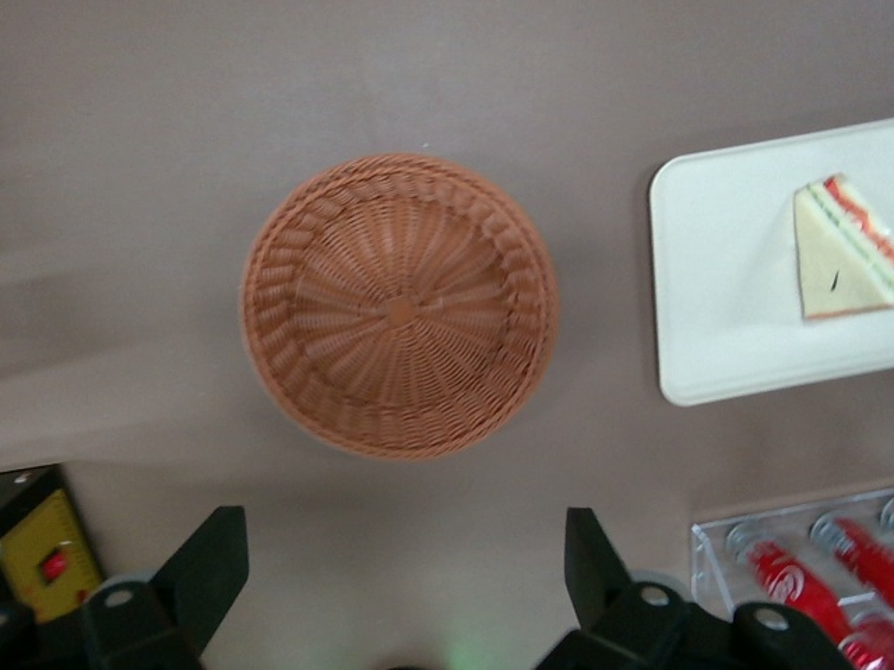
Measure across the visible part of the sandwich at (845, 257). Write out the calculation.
Real size ≈ 14.2 cm
Opposite edges: (838, 174), (851, 313)
Size in the image = √((851 - 838)² + (313 - 174)²) = 140 px
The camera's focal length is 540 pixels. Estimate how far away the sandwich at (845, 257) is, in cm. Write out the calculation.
Distance from the camera = focal length · real size / size in the image = 540 · 14.2 / 140 = 54.8 cm
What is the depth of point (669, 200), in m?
0.540
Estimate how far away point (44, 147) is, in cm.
49.1
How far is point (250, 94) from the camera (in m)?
0.490
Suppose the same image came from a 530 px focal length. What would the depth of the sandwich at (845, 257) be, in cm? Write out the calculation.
Distance from the camera = focal length · real size / size in the image = 530 · 14.2 / 140 = 53.8 cm
